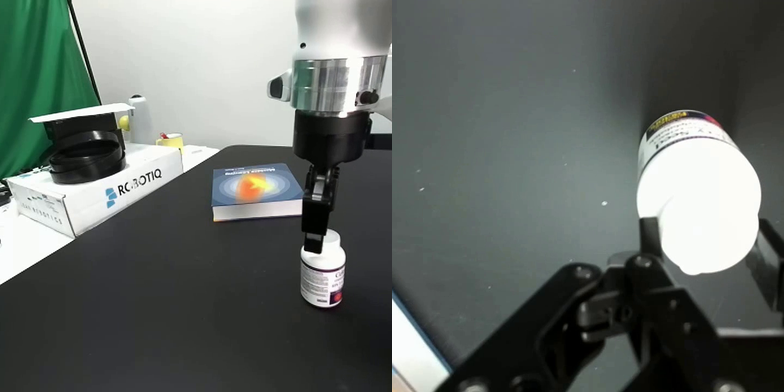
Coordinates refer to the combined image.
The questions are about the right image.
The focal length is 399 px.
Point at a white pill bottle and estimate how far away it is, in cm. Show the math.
Location: (696, 172)
Edge pixels: (636, 192), (760, 192)
Size in pixels = 760 - 636 = 124 px
True size ≈ 5.2 cm
Depth = focal length · true size / size in pixels = 399 · 5.2 / 124 = 16.7 cm
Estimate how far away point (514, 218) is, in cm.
27.2
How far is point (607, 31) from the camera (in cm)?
22.3
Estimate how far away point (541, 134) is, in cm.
24.8
